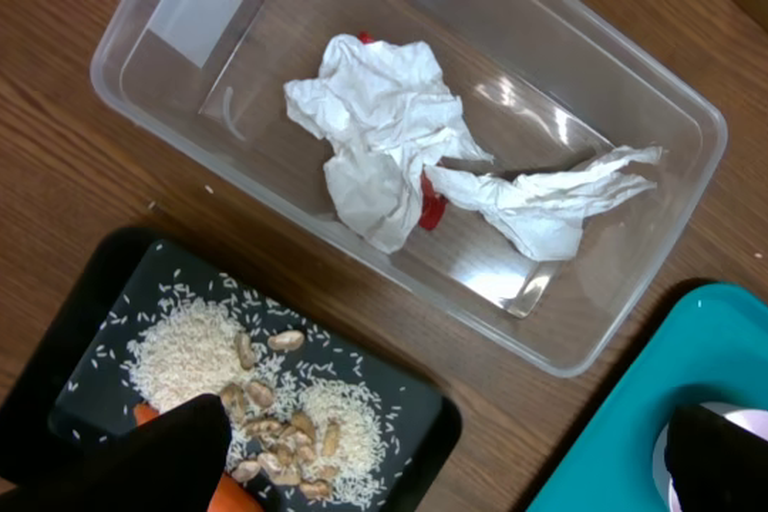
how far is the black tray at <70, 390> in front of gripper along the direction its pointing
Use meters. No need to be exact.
0.18 m
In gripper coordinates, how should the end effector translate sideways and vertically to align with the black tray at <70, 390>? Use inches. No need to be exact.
Left by 11 in / down by 6 in
